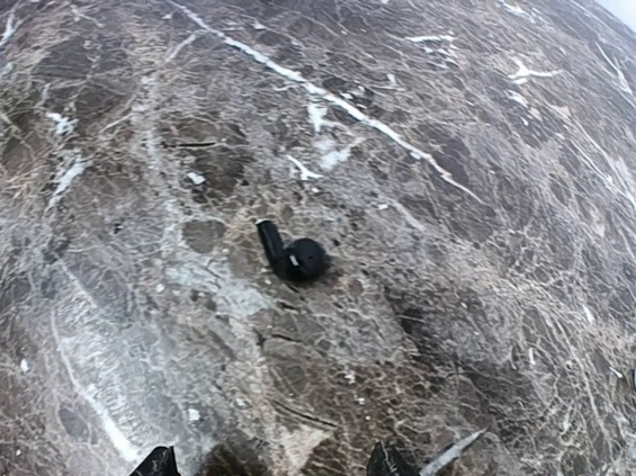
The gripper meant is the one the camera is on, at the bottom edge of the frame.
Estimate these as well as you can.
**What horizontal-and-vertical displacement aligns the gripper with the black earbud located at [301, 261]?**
9 mm right, 33 mm up.

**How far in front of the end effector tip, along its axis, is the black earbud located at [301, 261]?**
59 mm.

